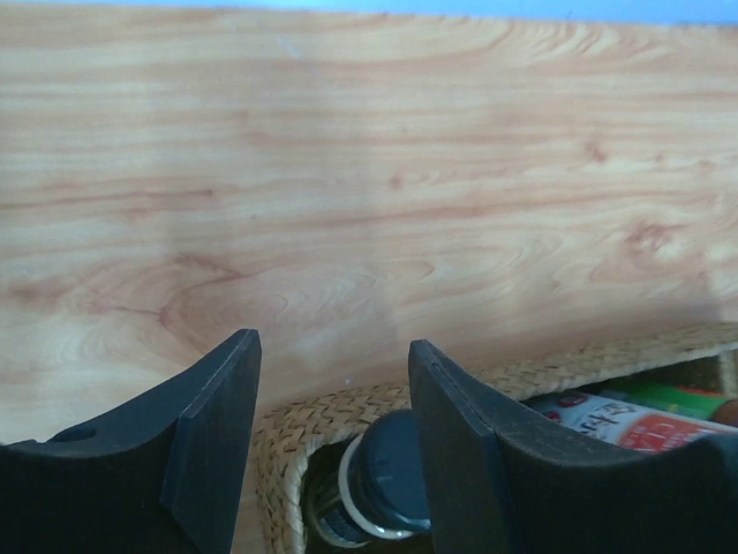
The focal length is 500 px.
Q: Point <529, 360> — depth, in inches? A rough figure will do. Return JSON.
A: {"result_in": 12}
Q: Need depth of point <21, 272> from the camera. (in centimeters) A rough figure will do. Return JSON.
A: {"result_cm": 21}
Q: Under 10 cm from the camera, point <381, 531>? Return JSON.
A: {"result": false}
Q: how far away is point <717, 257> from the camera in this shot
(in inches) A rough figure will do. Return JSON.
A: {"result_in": 15}
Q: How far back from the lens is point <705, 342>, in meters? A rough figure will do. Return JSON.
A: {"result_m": 0.30}
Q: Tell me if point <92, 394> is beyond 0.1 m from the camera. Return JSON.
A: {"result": true}
